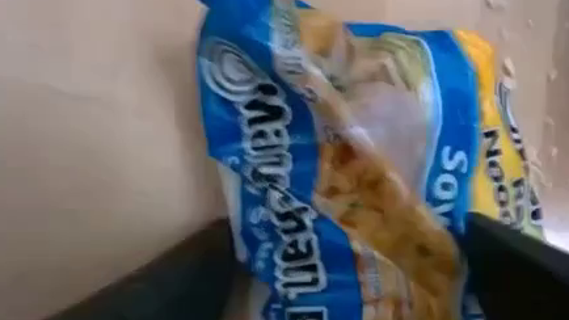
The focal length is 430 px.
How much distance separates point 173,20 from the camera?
10.2 cm

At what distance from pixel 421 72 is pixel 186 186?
6.0 cm

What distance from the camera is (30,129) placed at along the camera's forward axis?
88 millimetres

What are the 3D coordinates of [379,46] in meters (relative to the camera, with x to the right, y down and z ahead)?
(0.021, -0.025, 0.093)

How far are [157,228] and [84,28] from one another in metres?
0.047

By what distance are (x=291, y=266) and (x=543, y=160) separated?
0.140 meters

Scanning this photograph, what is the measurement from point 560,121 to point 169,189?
170 mm

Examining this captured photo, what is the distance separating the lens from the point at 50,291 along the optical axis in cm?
8.8

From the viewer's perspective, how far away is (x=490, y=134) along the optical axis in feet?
0.347

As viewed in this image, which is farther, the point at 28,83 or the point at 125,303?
the point at 28,83

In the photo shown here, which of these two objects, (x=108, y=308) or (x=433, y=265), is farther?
(x=433, y=265)

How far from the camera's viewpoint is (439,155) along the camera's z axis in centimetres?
9.4

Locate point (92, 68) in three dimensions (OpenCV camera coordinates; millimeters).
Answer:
(-41, -20, 93)

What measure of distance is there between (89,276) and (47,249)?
10mm

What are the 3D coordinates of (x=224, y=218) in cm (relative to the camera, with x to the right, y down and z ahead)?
(-1.5, 1.5, 10.7)

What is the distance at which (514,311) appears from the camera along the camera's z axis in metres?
0.078

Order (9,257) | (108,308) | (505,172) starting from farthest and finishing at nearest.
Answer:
(505,172)
(9,257)
(108,308)

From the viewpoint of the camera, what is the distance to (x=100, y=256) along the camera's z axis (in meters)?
0.093

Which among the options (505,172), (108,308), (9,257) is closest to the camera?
(108,308)

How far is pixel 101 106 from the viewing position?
9.4cm

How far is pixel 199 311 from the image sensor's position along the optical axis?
0.081 meters

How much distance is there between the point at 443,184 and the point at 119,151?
0.073 metres

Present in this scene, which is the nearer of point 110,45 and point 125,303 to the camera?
point 125,303
